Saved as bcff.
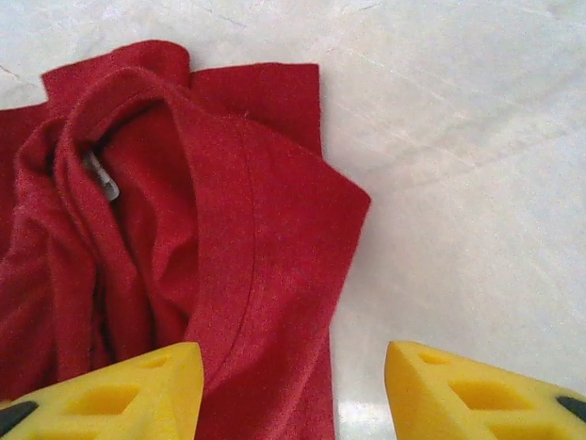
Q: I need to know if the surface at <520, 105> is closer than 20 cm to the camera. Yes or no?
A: Yes
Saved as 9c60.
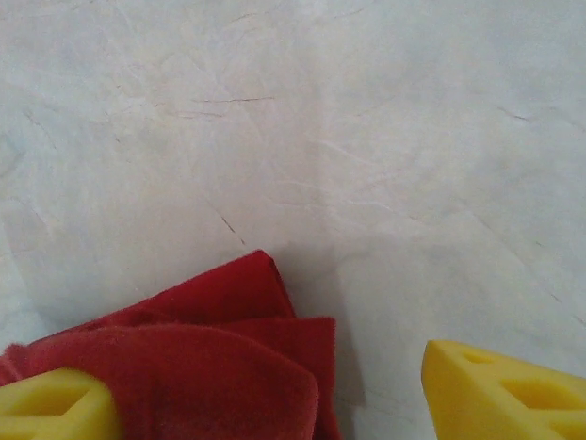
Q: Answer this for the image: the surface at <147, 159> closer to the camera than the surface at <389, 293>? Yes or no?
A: No
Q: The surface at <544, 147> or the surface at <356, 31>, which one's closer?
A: That's the surface at <544, 147>.
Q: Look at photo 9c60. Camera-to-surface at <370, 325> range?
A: Roughly 14.6 cm from the viewpoint.
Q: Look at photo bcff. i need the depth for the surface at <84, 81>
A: Approximately 17.1 cm.
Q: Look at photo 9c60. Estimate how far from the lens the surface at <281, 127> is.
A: It's about 15.9 cm away.
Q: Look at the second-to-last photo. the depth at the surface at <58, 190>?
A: Around 14.9 cm.
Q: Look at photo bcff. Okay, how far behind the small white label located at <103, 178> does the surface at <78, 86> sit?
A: The gap is 2.3 cm.
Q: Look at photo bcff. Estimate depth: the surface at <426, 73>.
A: Approximately 14.9 cm.
